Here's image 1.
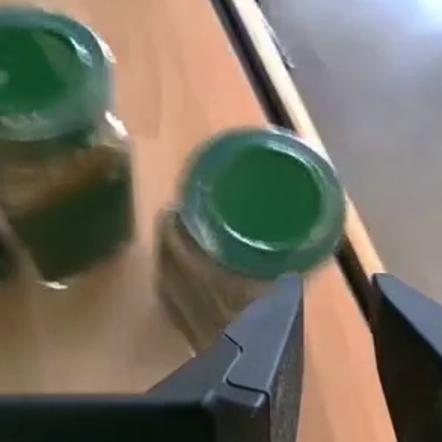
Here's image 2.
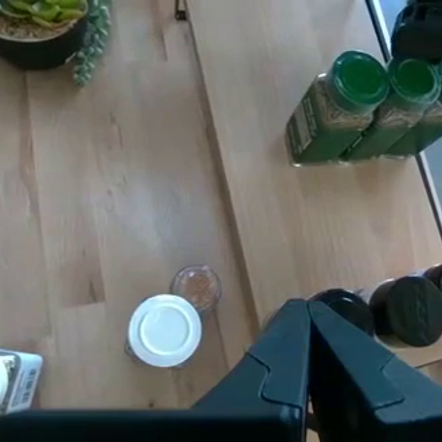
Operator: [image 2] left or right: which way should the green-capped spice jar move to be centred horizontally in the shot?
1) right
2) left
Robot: 2
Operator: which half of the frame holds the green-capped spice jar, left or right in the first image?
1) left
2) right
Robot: 1
